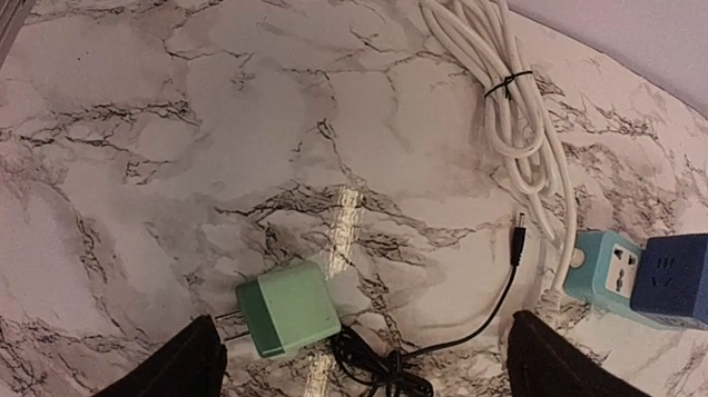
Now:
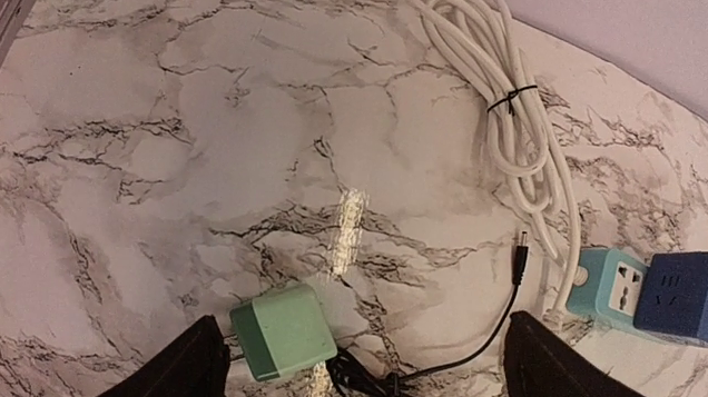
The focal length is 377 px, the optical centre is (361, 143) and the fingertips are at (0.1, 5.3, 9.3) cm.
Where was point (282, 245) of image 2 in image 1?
[286, 224]
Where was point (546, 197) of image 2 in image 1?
[542, 180]
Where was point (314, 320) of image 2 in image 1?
[319, 298]
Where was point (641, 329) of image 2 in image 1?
[638, 311]
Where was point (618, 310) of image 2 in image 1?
[615, 292]
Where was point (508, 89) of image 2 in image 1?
[504, 75]
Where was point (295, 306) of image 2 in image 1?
[300, 283]
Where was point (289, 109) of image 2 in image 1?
[294, 93]
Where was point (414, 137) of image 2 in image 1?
[414, 120]
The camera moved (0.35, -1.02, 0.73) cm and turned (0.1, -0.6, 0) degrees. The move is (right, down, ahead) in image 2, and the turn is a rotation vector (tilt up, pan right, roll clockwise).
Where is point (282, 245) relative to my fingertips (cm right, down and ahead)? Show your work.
In image 1: (286, 224)
Lens distortion: too large to triangulate
Estimated depth: about 20.1 cm
Right of the camera: about -4.3 cm
Down from the camera: about 5.7 cm
Offset = (right, down, depth) - fingertips = (-4.3, 5.7, 20.1) - (0.1, 5.3, 9.3) = (-4.4, 0.4, 10.8) cm
Is that point where the fingertips would close? no
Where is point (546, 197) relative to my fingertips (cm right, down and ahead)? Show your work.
In image 1: (542, 180)
Lens distortion: too large to triangulate
Estimated depth: about 21.7 cm
Right of the camera: about 11.7 cm
Down from the camera: about 3.4 cm
Offset = (right, down, depth) - fingertips = (11.7, 3.4, 21.7) - (0.1, 5.3, 9.3) = (11.6, -1.9, 12.4) cm
Is that point where the fingertips would close? no
